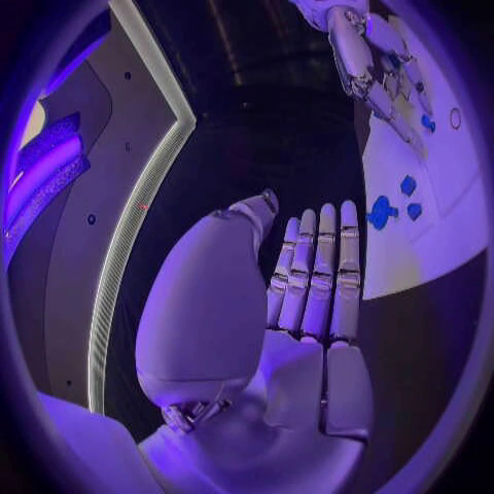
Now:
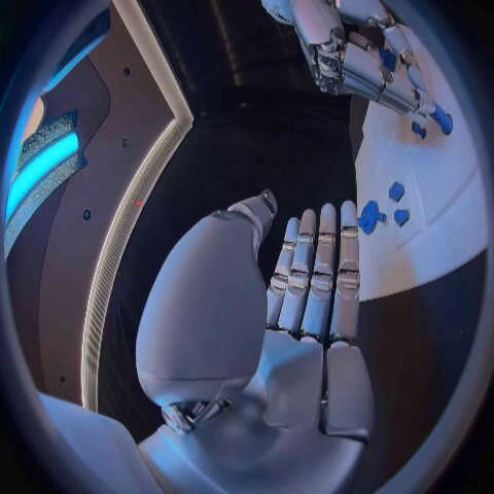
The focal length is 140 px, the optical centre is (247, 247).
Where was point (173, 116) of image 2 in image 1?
[175, 118]
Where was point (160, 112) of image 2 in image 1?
[162, 114]
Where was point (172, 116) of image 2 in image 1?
[174, 118]
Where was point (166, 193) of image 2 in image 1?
[170, 196]
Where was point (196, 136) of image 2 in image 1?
[198, 137]
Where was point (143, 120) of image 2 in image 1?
[145, 124]
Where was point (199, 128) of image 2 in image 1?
[201, 129]
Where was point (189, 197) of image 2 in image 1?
[194, 198]
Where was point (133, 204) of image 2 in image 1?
[137, 207]
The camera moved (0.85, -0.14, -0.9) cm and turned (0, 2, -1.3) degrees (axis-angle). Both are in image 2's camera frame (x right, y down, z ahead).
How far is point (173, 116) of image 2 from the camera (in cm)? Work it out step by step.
Match in image 1: (175, 118)
Lens distortion: too large to triangulate
Depth ~ 124.7 cm
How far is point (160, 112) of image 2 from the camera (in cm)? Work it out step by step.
Match in image 1: (162, 114)
Lens distortion: too large to triangulate
Depth ~ 112.2 cm
